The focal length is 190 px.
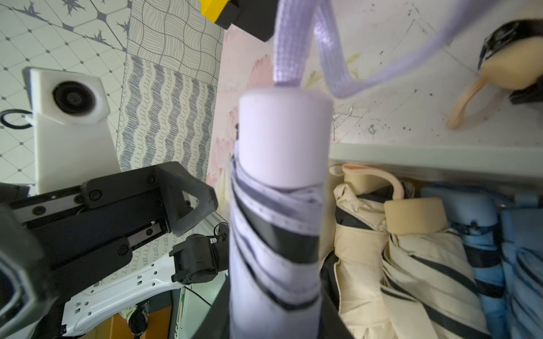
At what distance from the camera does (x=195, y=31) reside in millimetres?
638

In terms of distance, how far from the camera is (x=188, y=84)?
2.126ft

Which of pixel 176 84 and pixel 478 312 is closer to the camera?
pixel 478 312

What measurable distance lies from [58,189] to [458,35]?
0.402 metres

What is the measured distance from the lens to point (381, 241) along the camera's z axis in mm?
165

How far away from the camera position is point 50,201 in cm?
13.3

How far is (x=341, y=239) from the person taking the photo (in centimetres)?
18.6

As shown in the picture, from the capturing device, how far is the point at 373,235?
0.168m

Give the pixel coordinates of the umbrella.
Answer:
[282, 146]

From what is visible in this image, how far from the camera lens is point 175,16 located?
0.595m

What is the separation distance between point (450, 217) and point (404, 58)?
0.191 metres

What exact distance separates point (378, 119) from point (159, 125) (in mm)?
614

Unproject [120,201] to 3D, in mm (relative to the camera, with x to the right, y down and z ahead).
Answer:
(-125, 28, 160)

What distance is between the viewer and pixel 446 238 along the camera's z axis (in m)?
0.139

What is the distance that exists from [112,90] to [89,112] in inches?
20.09

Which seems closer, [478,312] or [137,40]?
[478,312]

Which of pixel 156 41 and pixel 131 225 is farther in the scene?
pixel 156 41

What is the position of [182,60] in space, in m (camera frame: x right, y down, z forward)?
(-0.285, -0.323, 0.626)
